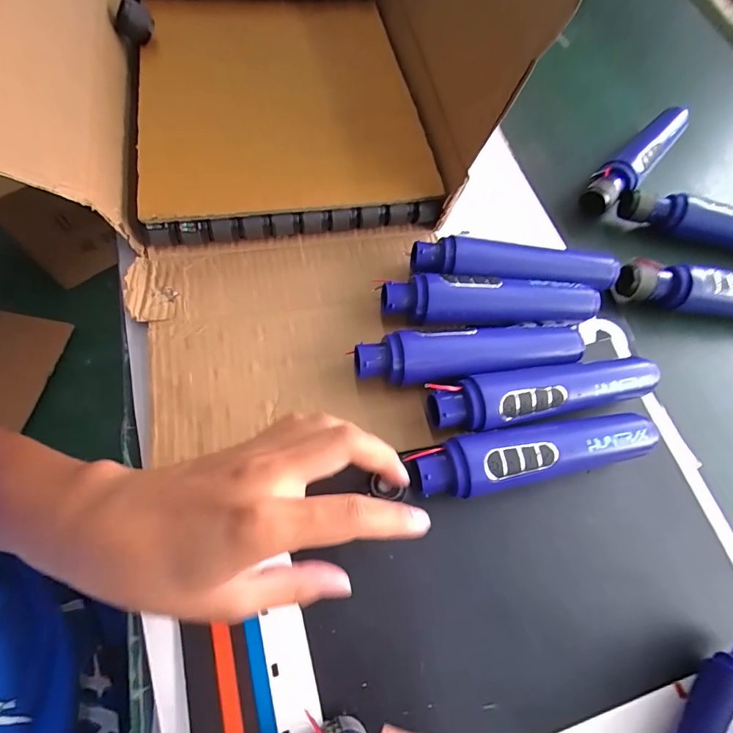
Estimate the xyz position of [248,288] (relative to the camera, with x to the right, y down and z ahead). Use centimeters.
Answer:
(-9.6, -6.4, 34.6)

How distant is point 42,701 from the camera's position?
27.9 cm

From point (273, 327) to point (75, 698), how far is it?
30.1 centimetres

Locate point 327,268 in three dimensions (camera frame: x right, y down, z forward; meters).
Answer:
(-0.033, -0.082, 0.355)

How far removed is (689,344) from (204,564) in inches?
17.84

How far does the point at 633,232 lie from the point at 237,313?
394mm

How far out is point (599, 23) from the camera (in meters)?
0.554

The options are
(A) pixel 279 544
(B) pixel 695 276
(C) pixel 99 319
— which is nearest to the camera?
(A) pixel 279 544

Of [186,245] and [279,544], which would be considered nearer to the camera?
[279,544]

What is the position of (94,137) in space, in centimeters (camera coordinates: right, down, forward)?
(-22.8, -19.2, 35.6)

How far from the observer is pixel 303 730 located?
239 mm

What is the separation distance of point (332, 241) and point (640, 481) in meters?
0.307

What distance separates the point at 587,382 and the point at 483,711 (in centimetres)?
22.0

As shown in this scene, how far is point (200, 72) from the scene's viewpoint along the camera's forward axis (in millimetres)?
450

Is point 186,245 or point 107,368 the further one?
point 107,368

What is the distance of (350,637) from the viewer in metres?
0.261

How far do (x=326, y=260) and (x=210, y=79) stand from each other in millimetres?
308

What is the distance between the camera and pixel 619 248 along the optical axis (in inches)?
17.31

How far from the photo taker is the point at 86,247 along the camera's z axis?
116.2cm

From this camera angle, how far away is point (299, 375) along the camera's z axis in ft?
1.037

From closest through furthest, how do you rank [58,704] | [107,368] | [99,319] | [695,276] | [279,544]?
1. [279,544]
2. [58,704]
3. [695,276]
4. [107,368]
5. [99,319]

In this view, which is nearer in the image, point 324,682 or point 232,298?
point 324,682

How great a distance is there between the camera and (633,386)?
31.4cm
